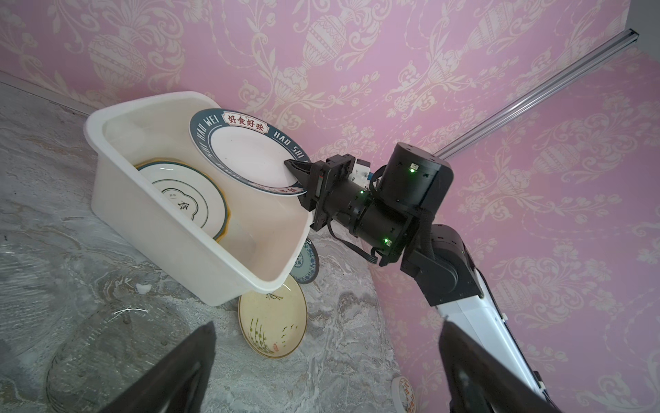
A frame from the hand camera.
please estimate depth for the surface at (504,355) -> It's roughly 260 mm from the lens.
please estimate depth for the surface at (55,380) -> It's roughly 282 mm from the lens.
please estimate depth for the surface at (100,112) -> It's roughly 293 mm from the lens.
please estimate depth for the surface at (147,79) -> It's roughly 464 mm from the lens.
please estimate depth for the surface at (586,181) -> It's roughly 623 mm from the lens.
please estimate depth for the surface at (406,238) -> It's roughly 276 mm from the lens.
